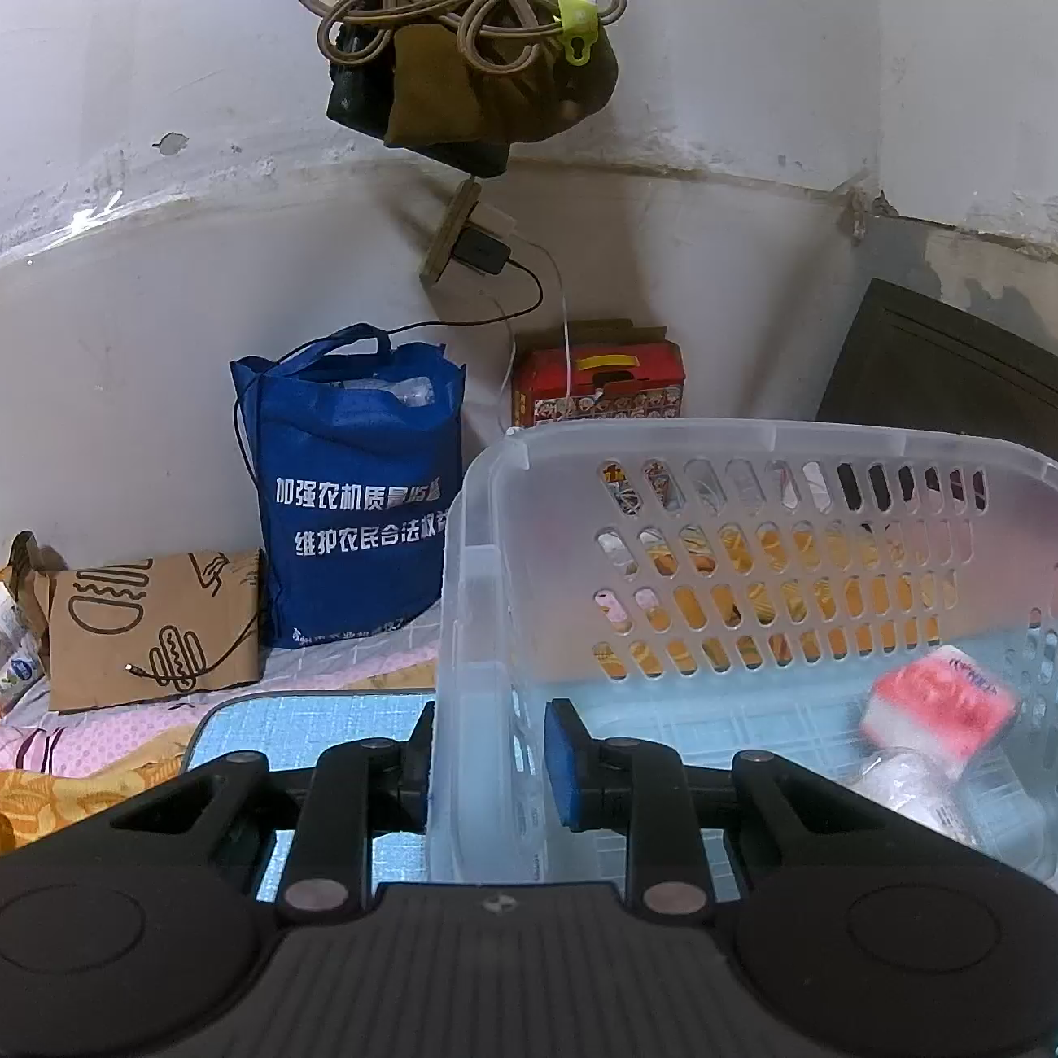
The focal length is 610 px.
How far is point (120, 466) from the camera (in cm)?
67.0
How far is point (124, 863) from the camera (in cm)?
5.9
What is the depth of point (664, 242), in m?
0.78
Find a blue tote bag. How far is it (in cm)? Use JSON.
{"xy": [356, 472], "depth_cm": 64.6}
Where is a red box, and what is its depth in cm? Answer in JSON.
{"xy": [618, 380], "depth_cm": 83.2}
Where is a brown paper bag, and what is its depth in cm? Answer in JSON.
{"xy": [170, 626], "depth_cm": 70.8}
